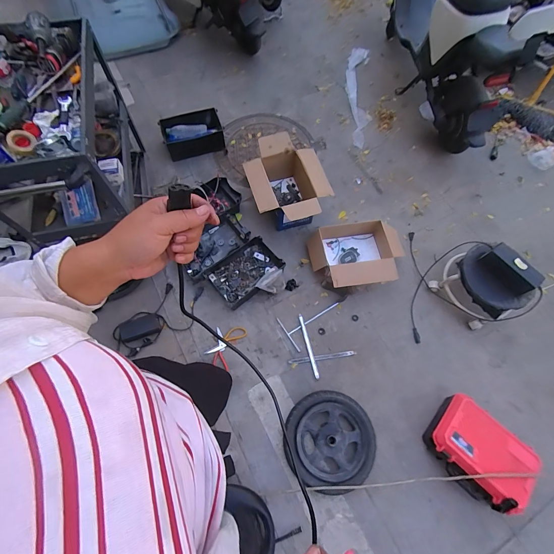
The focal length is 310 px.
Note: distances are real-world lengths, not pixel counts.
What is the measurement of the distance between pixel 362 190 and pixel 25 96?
1.53 m

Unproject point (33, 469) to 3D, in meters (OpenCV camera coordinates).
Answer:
(-0.136, 0.107, 0.171)

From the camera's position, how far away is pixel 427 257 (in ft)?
5.26

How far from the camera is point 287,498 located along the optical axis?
1138 millimetres

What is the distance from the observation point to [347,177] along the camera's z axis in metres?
1.80

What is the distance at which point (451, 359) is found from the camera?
4.557 ft

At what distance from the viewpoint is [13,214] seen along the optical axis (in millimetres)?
1148

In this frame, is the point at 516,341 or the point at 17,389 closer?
the point at 17,389

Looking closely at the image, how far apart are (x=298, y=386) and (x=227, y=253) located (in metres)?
0.74

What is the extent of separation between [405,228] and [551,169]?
116.4 cm

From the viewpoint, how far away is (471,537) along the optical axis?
1.14m

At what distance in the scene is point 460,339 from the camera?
1.44 metres

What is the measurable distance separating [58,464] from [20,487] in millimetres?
19

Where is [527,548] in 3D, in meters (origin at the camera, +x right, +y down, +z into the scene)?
(0.925, 1.003, 1.131)

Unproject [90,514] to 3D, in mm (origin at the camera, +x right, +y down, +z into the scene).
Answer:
(-110, 139, 180)

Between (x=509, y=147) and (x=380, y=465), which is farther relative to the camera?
(x=509, y=147)

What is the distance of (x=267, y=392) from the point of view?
1296 millimetres

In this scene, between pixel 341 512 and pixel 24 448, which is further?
pixel 341 512

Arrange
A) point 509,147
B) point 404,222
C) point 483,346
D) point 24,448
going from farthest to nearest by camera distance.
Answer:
point 509,147
point 404,222
point 483,346
point 24,448

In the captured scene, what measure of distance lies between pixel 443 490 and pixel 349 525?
0.39 metres

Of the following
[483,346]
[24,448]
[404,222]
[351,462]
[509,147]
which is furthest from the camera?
[509,147]

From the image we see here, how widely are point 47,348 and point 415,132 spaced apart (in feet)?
7.62

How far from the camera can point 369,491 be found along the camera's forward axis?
119.1 cm
